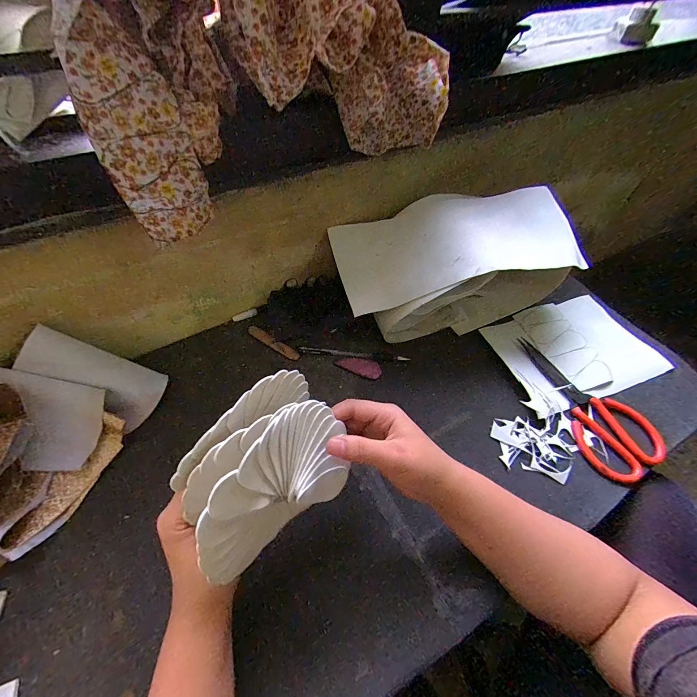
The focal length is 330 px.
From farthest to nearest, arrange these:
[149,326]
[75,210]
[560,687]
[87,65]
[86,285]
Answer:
[149,326] > [86,285] > [75,210] > [560,687] > [87,65]

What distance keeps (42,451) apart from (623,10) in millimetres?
991

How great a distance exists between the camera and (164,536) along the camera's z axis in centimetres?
24.8

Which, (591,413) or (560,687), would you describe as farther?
(591,413)

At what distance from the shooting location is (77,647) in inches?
11.34

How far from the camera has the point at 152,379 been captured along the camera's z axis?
0.41m

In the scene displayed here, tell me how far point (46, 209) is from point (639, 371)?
0.80 metres

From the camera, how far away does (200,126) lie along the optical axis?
270 millimetres

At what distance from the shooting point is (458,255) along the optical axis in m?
0.43

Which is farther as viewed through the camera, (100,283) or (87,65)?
(100,283)

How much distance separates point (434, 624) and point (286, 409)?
26.6 cm

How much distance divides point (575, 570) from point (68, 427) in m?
0.52

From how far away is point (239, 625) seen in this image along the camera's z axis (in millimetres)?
303

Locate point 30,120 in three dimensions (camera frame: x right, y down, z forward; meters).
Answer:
(-0.252, -0.181, 0.262)

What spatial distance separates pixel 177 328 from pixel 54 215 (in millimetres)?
175

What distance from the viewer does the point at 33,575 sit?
1.030ft

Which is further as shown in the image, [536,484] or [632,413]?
[632,413]

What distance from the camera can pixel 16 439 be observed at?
0.35 metres

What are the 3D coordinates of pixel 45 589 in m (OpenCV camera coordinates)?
(-0.284, 0.226, 0.310)

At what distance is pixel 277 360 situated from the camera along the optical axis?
0.46 m

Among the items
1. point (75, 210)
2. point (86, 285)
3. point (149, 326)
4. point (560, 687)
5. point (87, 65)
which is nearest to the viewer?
point (87, 65)

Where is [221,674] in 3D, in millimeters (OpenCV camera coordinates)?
(-94, 243, 246)

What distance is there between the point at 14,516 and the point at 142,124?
0.39 m
